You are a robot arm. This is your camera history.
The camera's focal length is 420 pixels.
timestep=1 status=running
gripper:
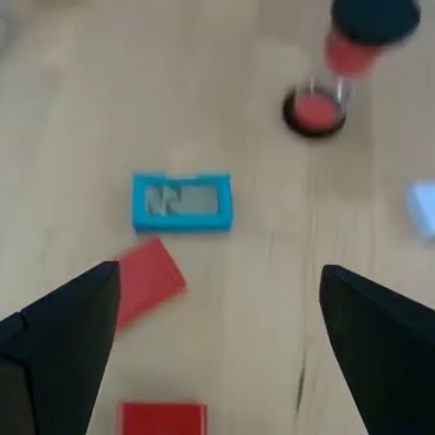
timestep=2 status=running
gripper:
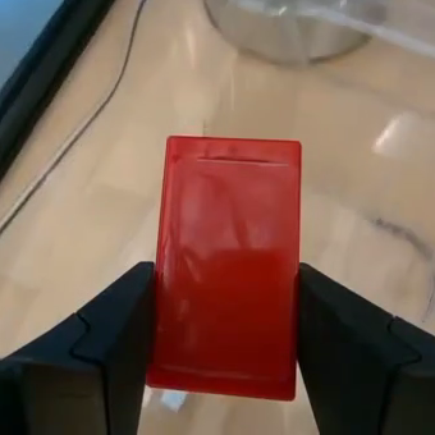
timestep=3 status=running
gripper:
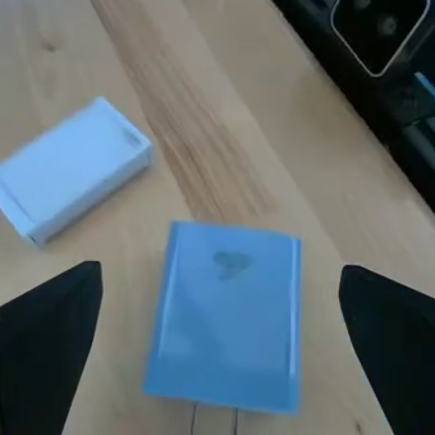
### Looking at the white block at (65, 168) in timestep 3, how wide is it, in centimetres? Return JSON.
{"answer_cm": 3.8}

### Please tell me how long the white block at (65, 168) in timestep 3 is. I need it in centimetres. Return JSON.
{"answer_cm": 6.2}

